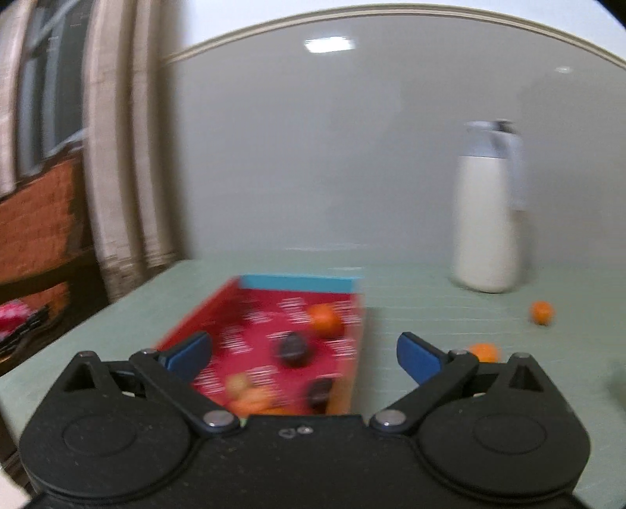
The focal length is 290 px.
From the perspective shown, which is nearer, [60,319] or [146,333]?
[146,333]

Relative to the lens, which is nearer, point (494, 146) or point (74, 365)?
point (74, 365)

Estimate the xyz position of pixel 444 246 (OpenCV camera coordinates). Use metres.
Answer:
(0.271, -0.035, 0.535)

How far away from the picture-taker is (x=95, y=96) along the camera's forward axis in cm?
48.0

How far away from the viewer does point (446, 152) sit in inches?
18.88

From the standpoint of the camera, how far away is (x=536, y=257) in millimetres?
479

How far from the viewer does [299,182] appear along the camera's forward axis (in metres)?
0.580

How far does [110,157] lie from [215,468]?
70.4cm

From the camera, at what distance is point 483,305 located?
0.364 meters

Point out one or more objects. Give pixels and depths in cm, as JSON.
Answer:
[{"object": "orange fruit", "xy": [325, 320], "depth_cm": 31.7}, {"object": "red box", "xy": [250, 313], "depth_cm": 39.5}, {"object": "wall", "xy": [417, 195], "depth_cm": 52.2}]

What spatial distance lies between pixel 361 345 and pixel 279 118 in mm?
470

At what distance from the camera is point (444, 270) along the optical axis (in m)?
0.498

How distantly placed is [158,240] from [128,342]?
359 mm

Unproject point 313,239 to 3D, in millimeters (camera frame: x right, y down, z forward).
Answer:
(12, -53, 609)

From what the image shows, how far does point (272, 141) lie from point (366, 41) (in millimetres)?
292

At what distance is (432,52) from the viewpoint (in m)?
0.420

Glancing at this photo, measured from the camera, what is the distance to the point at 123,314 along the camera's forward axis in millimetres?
408

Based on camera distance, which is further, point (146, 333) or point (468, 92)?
point (468, 92)
